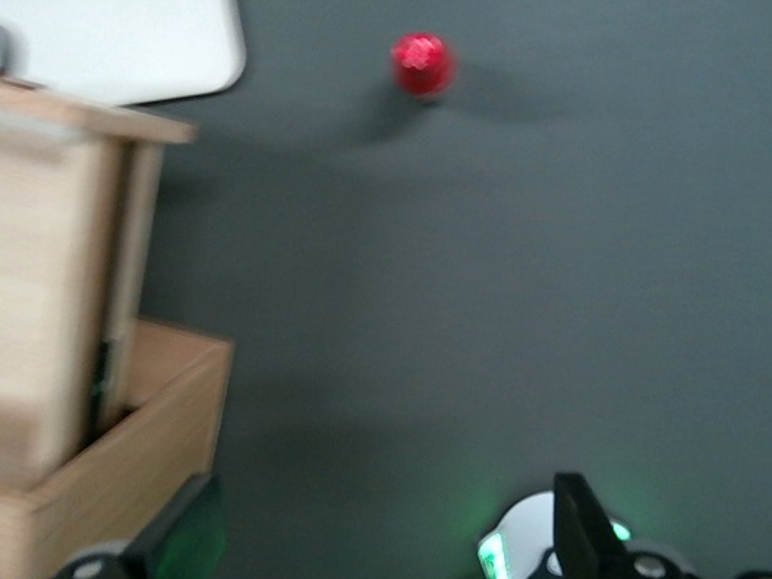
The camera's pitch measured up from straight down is 14°.
